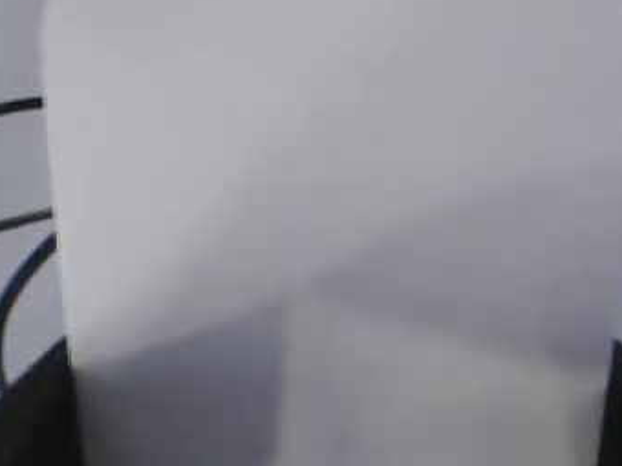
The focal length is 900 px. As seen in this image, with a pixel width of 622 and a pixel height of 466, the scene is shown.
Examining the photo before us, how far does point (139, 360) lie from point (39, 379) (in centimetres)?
1.2

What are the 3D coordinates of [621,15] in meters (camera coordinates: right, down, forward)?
(0.030, -0.021, 0.087)

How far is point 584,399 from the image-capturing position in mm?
102

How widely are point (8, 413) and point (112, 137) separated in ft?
0.10

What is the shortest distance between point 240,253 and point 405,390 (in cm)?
2.4

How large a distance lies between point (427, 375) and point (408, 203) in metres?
0.02

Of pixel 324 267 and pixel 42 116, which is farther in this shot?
pixel 42 116

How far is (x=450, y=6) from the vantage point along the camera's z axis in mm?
87

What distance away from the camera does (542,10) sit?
0.09 metres

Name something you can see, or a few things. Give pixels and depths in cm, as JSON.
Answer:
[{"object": "eraser", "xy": [343, 216], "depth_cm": 9.4}]

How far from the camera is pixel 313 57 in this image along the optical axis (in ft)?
0.29

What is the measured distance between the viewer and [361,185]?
0.09m

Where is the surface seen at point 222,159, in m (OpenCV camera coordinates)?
(-0.009, -0.008, 0.093)

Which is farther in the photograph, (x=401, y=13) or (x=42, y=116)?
(x=42, y=116)

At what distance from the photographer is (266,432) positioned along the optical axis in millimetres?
104

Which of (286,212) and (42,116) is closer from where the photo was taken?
(286,212)

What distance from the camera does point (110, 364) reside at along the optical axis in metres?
0.10

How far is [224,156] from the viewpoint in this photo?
0.09 m
